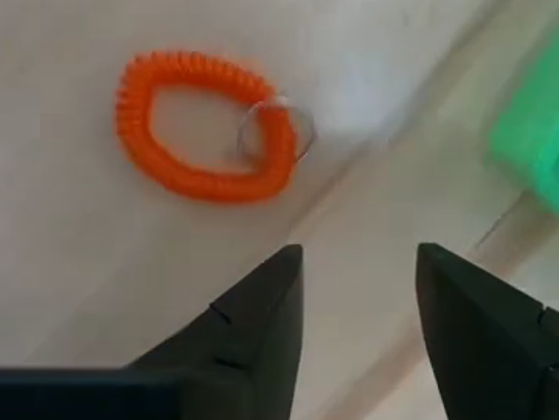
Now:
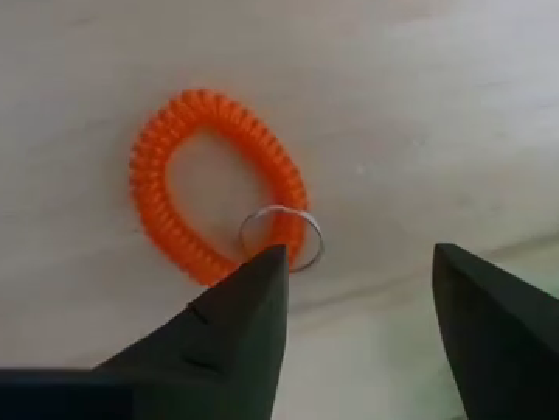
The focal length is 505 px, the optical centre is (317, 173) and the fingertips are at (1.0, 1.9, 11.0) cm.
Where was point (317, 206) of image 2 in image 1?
[293, 88]
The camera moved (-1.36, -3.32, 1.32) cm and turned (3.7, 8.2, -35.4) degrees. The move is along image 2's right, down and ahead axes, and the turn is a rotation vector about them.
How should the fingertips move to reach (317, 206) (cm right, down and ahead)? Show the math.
Same point in image 1: (293, 88)
Lens distortion: small
With the camera's turn undone = (293, 88) rotated by (-3.7, -8.2, 35.4) degrees = (269, 99)
Disparity in y = 99 - 206 = -107 px
Pixels from centre = 99 - 173 = -74 px
Depth = (focal length × move down - pixels from centre × move ahead) / disparity = (505 × (-3.32) - (-74) × 1.32) / (-107) = (-1676.6 - (-97.68)) / (-107) = -1578.92 / (-107) = 14.8 cm
Right of the camera = (x - centre x) × depth / focal length = (317 - 317) × 14.8 / 505 = 0.0 cm
Down from the camera = (y - centre y) × depth / focal length = (206 - 173) × 14.8 / 505 = 1.0 cm
From the fingertips = (right, down, depth) - fingertips = (0.0, 1.0, 14.8) - (1.0, 1.9, 11.0) = (-1.0, -0.9, 3.8) cm
Between the fingers? no
